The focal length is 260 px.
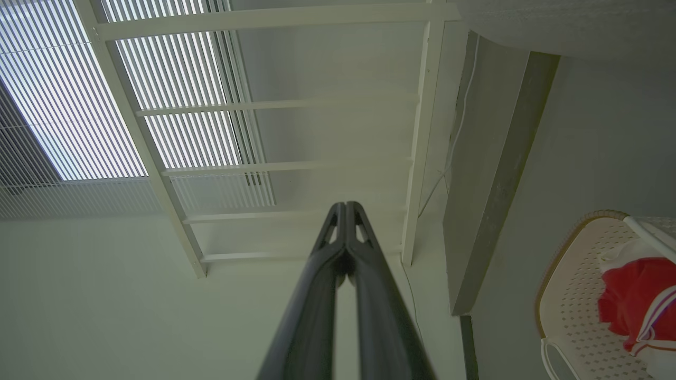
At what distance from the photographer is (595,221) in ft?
1.156

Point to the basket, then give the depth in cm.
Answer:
(570, 296), 44.0 cm

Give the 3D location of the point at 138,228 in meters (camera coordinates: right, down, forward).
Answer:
(-0.862, 0.174, 1.084)

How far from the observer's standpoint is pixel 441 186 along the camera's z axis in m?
1.079

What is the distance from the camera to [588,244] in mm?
385

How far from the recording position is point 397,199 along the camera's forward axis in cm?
112.5

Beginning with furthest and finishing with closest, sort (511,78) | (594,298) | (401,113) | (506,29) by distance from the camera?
(401,113)
(511,78)
(594,298)
(506,29)

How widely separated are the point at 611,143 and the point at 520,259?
1.257 ft

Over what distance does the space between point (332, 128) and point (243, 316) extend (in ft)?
2.654

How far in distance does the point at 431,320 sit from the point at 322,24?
1.068 metres

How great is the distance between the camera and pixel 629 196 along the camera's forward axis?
40.8 centimetres

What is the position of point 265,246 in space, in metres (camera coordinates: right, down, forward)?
(-0.297, 0.239, 1.052)

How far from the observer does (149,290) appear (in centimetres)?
101.6

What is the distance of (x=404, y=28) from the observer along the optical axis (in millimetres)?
844

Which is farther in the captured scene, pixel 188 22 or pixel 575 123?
pixel 188 22

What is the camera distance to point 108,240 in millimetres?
1071

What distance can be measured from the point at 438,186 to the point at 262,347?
932 mm
